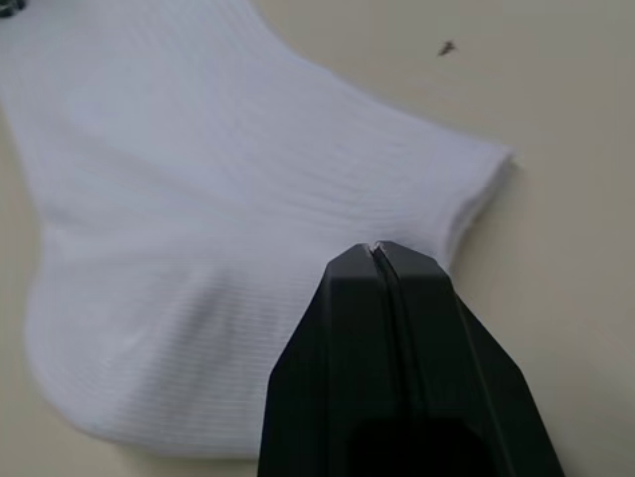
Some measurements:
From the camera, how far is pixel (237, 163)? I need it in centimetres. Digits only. 11.9
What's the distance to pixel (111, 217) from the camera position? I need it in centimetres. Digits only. 11.8
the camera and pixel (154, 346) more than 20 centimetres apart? nope
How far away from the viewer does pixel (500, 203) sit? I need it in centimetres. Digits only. 10.9
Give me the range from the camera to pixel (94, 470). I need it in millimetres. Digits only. 91
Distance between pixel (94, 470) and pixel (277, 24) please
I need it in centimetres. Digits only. 12.2
